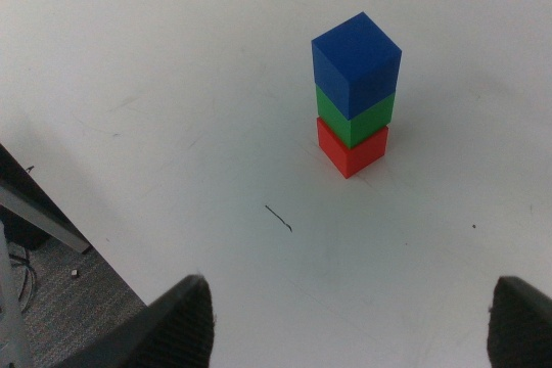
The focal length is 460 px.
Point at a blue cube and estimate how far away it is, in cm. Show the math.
Pixel: (358, 54)
Endpoints: (320, 86), (393, 42)
Size in the image = √((393 − 320)² + (86 − 42)²) = 85 px
True size ≈ 6.8 cm
Depth = focal length × true size / size in the image = 460 × 6.8 / 85 = 36.8 cm
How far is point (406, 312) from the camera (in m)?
0.405
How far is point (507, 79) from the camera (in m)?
0.517
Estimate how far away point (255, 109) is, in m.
0.507
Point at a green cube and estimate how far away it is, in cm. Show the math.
Pixel: (353, 129)
Endpoints: (320, 116), (390, 121)
Size in the image = √((390 − 320)² + (121 − 116)²) = 70 px
True size ≈ 6.4 cm
Depth = focal length × true size / size in the image = 460 × 6.4 / 70 = 42.1 cm
